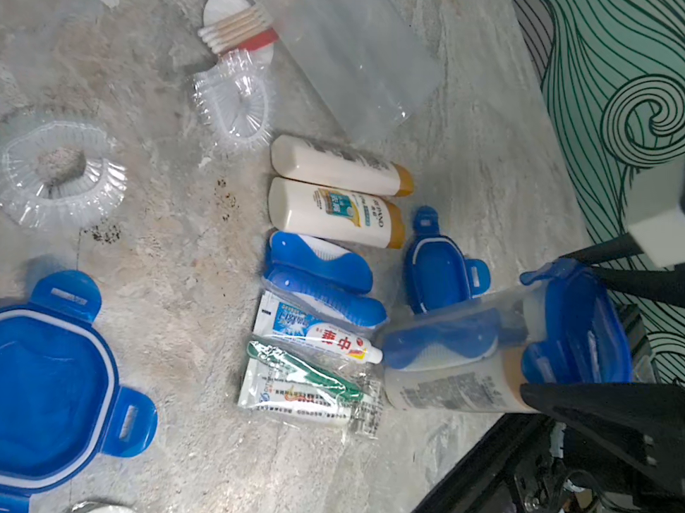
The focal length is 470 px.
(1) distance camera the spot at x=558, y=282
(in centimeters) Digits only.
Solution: 29.8
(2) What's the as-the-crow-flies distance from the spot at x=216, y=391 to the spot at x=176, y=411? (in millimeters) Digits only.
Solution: 28
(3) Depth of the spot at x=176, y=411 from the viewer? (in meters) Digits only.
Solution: 0.266
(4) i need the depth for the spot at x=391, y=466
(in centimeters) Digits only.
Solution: 37.0
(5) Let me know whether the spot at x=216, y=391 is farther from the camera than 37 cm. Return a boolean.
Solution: false
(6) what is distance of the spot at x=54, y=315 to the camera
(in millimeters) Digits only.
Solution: 225
